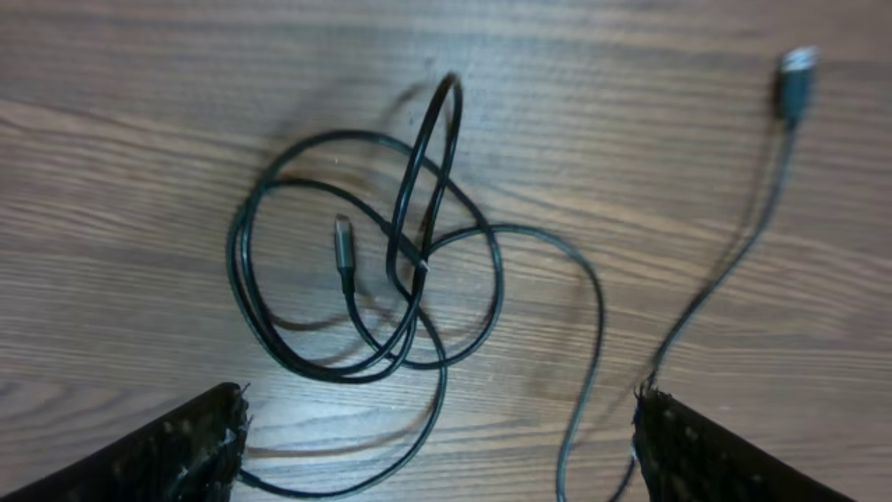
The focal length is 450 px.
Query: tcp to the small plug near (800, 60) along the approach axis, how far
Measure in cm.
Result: Around 23.2 cm to go.
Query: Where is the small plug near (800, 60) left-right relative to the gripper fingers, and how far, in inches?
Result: From here, 8.7 in right.
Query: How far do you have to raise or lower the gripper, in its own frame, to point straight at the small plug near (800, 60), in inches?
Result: It's 2.2 in up in the gripper's frame.
